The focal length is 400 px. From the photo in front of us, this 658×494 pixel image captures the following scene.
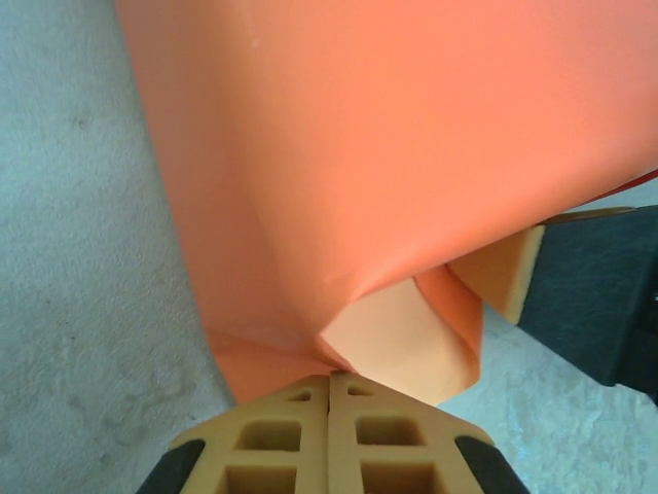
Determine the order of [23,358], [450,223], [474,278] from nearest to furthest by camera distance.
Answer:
[450,223], [23,358], [474,278]

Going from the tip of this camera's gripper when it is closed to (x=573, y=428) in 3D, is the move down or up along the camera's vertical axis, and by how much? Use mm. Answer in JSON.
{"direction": "down", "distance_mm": 58}

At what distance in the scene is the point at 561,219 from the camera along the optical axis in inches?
5.19

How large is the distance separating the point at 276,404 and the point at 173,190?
65mm

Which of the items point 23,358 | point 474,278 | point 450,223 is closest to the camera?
point 450,223

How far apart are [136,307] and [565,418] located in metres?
0.20

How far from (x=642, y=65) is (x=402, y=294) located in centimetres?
9.9

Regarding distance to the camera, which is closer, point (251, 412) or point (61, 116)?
point (251, 412)

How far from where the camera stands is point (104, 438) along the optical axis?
0.335 feet

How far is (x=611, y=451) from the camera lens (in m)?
0.21

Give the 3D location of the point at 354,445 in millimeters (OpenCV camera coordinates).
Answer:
(5, 31, 62)

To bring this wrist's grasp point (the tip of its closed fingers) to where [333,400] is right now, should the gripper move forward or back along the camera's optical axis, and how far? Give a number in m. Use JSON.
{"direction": "back", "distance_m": 0.018}

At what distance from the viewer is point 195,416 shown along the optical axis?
0.11 m

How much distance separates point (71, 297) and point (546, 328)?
14.5 centimetres

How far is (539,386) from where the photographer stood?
19.0cm

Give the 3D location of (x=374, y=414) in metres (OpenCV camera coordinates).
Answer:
(0.009, 0.030, 0.071)

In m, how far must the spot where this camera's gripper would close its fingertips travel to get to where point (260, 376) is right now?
0.03

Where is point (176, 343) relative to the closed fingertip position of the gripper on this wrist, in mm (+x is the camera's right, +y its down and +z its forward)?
(-43, -6, 20)

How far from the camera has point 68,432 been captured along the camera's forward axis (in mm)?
99

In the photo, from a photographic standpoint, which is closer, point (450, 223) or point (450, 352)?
point (450, 223)

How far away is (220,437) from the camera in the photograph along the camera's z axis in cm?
6.5

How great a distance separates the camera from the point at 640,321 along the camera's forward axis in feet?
0.40

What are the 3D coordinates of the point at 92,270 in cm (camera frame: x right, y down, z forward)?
(-6.2, 0.7, 10.6)

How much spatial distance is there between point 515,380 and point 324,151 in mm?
167

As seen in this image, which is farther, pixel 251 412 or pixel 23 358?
pixel 23 358

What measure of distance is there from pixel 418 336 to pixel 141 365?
9.9 centimetres

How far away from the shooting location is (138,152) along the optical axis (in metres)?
0.12
